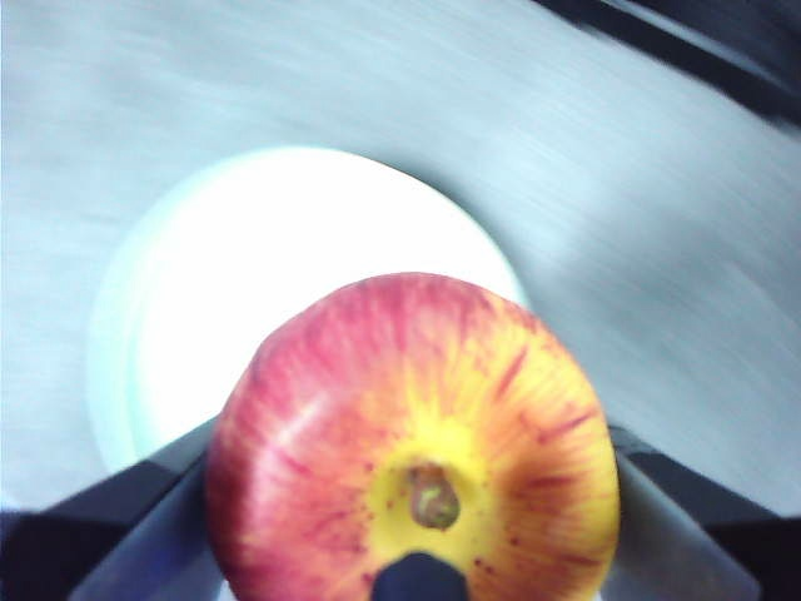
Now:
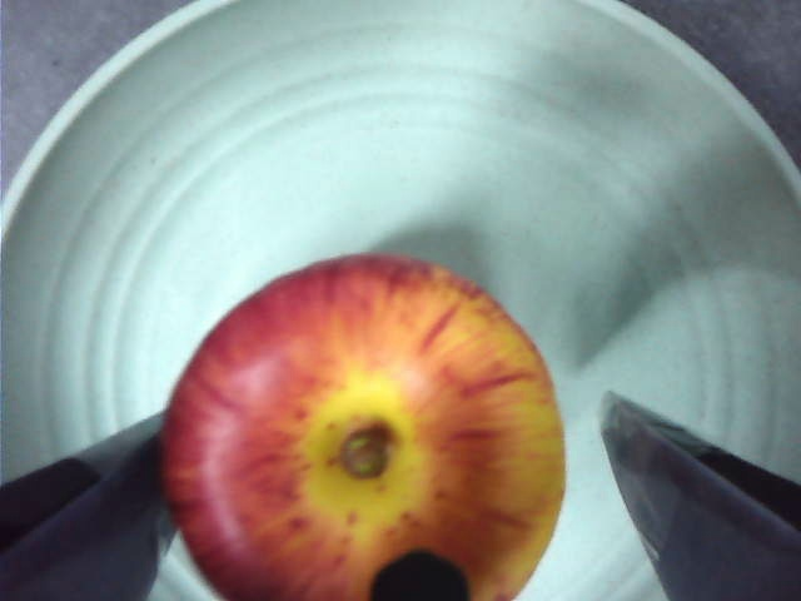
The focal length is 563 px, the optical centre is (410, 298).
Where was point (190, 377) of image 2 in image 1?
moved
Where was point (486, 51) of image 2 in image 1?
[320, 189]
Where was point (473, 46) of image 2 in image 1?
[314, 188]
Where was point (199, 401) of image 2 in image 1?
moved
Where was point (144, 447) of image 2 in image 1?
on the gripper
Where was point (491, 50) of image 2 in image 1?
[322, 188]
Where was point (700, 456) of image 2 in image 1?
on the gripper
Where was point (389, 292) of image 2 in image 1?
moved
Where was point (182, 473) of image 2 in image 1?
on the gripper
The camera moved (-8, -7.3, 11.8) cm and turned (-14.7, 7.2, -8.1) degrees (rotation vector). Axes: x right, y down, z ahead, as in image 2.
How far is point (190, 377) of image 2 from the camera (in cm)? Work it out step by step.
In image 1: it moved, so can't triangulate
Depth ~ 8.8 cm
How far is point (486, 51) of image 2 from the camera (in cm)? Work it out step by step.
In image 1: (320, 189)
Lens distortion: small
With the camera's turn undone = (320, 189) rotated by (14.7, -7.2, 8.1) degrees = (263, 3)
Parallax in x = 263 - 486 = -223 px
Pixels from centre = 263 - 410 = -147 px
Depth = (focal length * move right - pixels from centre * move ahead) / parallax = (563 * (-8) - (-147) * 11.8) / (-223) = (-4504 - (-1734.6)) / (-223) = -2769.4 / (-223) = 12.4 cm
